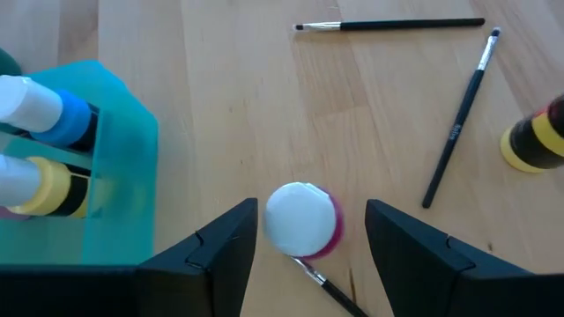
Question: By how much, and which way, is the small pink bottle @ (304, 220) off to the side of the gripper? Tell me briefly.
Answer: Roughly 0.003 meters to the left for the small pink bottle @ (304, 220).

